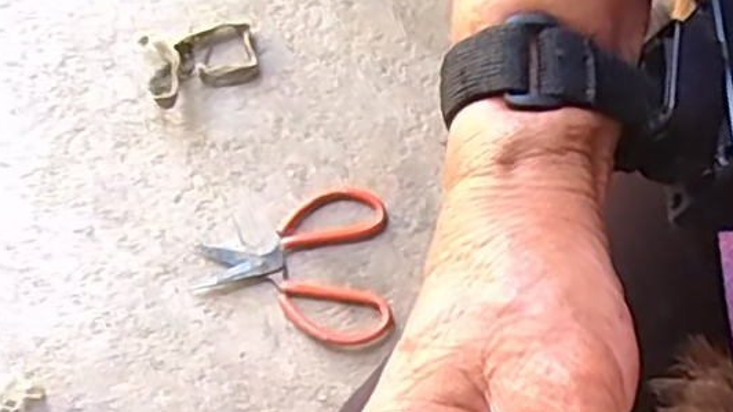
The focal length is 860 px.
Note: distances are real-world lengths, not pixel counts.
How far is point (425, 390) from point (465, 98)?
0.282 feet

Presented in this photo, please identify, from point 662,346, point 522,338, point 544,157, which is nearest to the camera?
point 522,338

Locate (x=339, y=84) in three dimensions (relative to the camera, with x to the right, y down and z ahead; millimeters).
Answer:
(-25, -112, 803)

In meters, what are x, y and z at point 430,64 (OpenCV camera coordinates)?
(0.060, -0.134, 0.822)

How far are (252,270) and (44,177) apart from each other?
20.4 centimetres

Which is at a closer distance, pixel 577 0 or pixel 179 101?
pixel 577 0

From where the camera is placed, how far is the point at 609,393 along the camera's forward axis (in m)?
0.20

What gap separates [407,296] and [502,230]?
0.53 meters

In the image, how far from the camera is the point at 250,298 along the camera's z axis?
2.411 feet

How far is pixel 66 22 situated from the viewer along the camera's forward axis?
31.25 inches

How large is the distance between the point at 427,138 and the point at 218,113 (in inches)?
7.58

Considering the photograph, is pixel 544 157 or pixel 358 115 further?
pixel 358 115

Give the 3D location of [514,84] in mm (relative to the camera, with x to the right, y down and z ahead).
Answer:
(40, -33, 237)

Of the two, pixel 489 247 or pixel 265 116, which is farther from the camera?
pixel 265 116

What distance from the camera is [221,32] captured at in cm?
79.6

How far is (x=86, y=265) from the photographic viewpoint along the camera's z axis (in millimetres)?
733

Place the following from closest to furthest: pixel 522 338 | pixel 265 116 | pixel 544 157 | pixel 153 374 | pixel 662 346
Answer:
pixel 522 338
pixel 544 157
pixel 662 346
pixel 153 374
pixel 265 116

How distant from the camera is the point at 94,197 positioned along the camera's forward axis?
751 millimetres

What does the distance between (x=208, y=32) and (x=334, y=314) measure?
28.4 centimetres

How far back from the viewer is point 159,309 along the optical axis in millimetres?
728

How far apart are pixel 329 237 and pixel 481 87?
52.2 cm

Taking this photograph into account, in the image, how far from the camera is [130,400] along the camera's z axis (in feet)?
2.31

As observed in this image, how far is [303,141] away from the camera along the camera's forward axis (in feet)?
2.58
